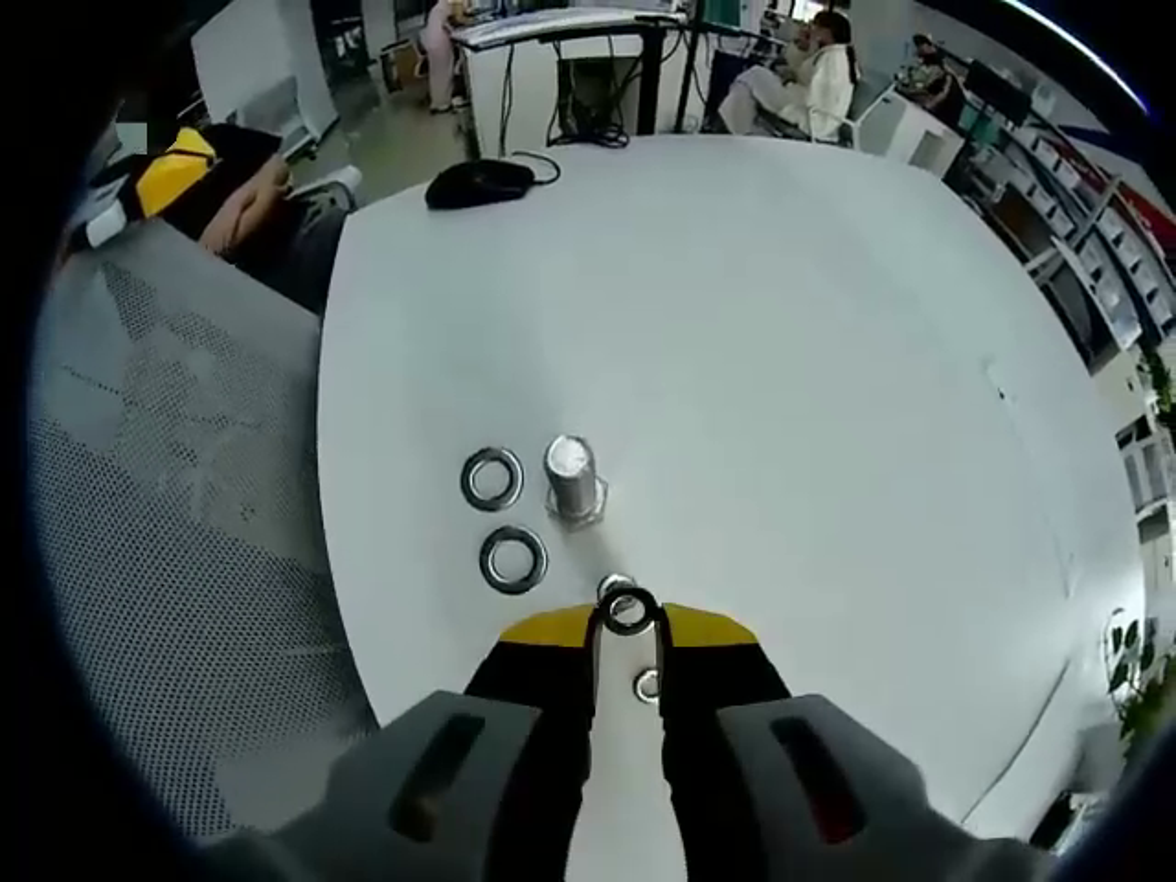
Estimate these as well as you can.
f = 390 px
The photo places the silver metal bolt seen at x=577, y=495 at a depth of 6 in.
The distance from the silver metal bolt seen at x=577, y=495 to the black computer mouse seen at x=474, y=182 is 12 in.
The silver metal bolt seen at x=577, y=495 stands 3 in high.
